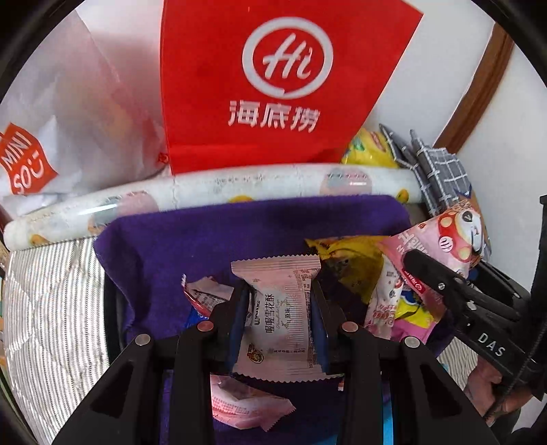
the purple cloth @ (x=240, y=226) ↔ the surface at (x=407, y=86) distance ... 44.6 cm
camera depth of the surface at (x=419, y=234) ... 13.3 cm
est. distance the surface at (x=225, y=280) to the pink snack bar @ (x=277, y=317) ... 8.6 cm
depth of the purple cloth @ (x=240, y=226) ... 19.7 cm
estimated 3D distance, the surface at (x=419, y=234) to the surface at (x=280, y=337) ... 12.3 cm
